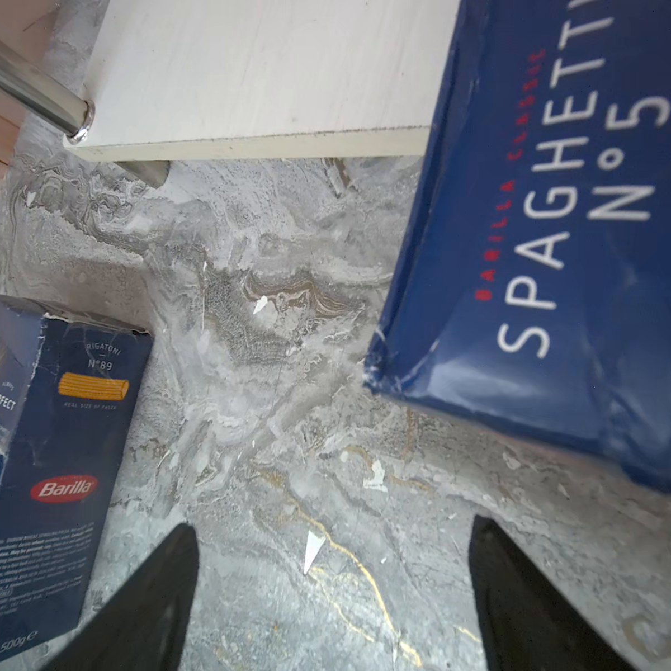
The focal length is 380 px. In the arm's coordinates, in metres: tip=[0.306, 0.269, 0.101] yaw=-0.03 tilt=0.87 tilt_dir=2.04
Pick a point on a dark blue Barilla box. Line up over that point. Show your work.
Dark blue Barilla box: at (582, 322)
Where the gripper would land: (428, 501)
Error right in the image ≈ 0.058 m
Error up in the image ≈ 0.043 m
Image right, in the arm's axes = (cos(yaw), sin(yaw)) = (cos(-0.03), sin(-0.03)) = (1.000, -0.030)
Image up, in the arm's axes = (-sin(yaw), cos(yaw)) = (0.030, 1.000)
Move = error right · image right + error up · image up = 0.058 · (1.000, -0.030) + 0.043 · (0.030, 1.000) = (0.059, 0.041) m
New position = tip + move = (0.306, 0.269) + (0.059, 0.041) = (0.365, 0.310) m
Distance to move = √(0.059² + 0.041²) = 0.072 m
Lined up to begin with (within 0.02 m)? 0.072 ≥ 0.02, so no
